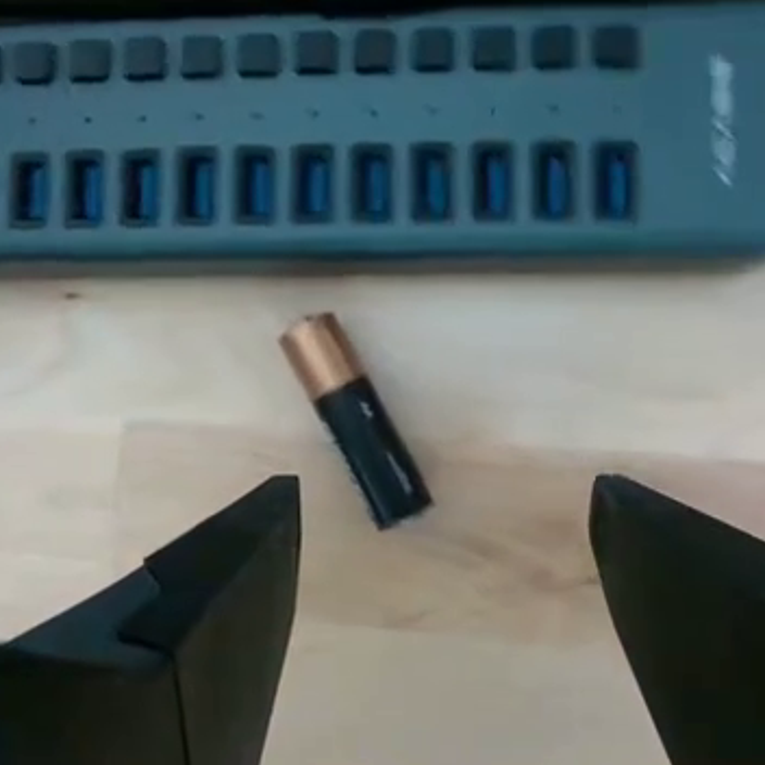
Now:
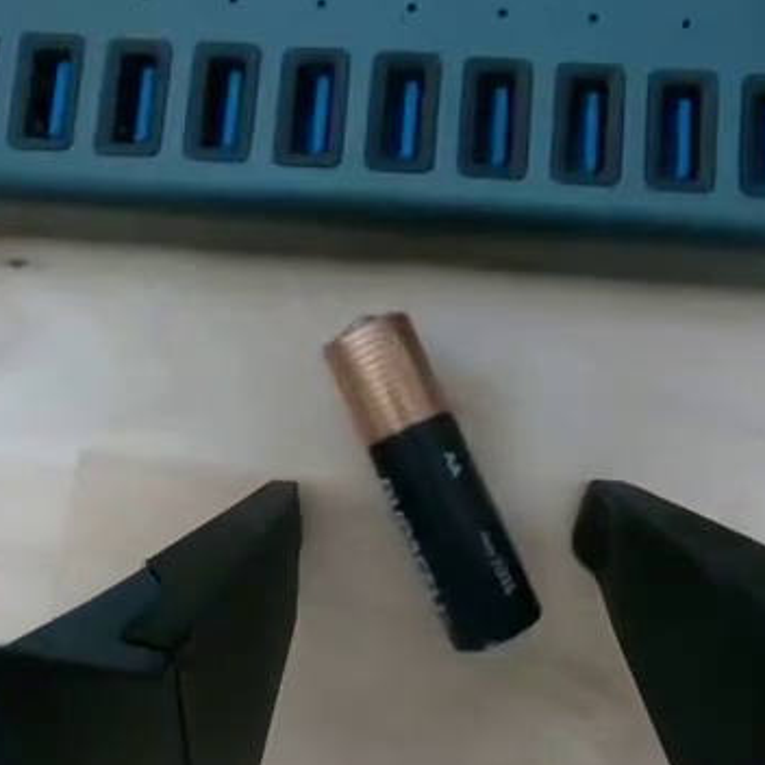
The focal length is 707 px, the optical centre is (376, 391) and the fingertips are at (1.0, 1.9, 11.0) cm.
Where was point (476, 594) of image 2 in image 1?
[387, 495]
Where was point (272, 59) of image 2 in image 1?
[227, 155]
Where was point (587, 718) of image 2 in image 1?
[474, 572]
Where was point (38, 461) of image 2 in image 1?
[96, 431]
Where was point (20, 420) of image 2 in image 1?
[83, 402]
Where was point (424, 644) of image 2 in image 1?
[358, 529]
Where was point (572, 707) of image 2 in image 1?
[462, 565]
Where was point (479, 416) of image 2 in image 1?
[389, 374]
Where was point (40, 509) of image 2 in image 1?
[101, 461]
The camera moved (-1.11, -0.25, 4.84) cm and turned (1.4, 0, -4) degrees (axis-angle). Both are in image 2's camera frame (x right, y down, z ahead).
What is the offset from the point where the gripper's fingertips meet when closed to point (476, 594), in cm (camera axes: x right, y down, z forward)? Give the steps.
Same point in image 1: (387, 495)
Lens distortion: small
Corrected for the turn = (387, 495) rotated by (-1.4, 0, 4) degrees = (379, 513)
Parallax in x = 379 − 476 = -97 px
Pixels from centre = 379 − 376 = 3 px
Depth = (focal length × move right − pixels from centre × move ahead) / parallax = (707 × (-1.11) − 3 × 4.84) / (-97) = (-784.77 − 14.52) / (-97) = -799.29 / (-97) = 8.2 cm
Right of the camera = (x − centre x) × depth / focal length = (476 − 376) × 8.2 / 707 = 1.2 cm
Down from the camera = (y − centre y) × depth / focal length = (594 − 391) × 8.2 / 707 = 2.4 cm
From the fingertips = (right, down, depth) − fingertips = (1.2, 2.4, 8.2) − (1.0, 1.9, 11.0) = (0.2, 0.5, -2.8) cm
Between the fingers? maybe
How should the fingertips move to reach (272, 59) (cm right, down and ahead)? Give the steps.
Same point in image 1: (227, 155)
Lens distortion: small
Corrected for the turn = (227, 155) rotated by (-1.4, 0, 4) degrees = (244, 164)
Parallax in y = 164 − 59 = 105 px
Pixels from centre = 164 − 391 = -227 px
Depth = (focal length × move down − pixels from centre × move ahead) / parallax = (707 × (-0.25) − (-227) × 4.84) / 105 = (-176.75 − (-1098.68)) / 105 = 921.93 / 105 = 8.8 cm
Right of the camera = (x − centre x) × depth / focal length = (272 − 376) × 8.8 / 707 = -1.3 cm
Down from the camera = (y − centre y) × depth / focal length = (59 − 391) × 8.8 / 707 = -4.1 cm
From the fingertips = (right, down, depth) − fingertips = (-1.3, -4.1, 8.8) − (1.0, 1.9, 11.0) = (-2.3, -6.0, -2.2) cm
Between the fingers? no
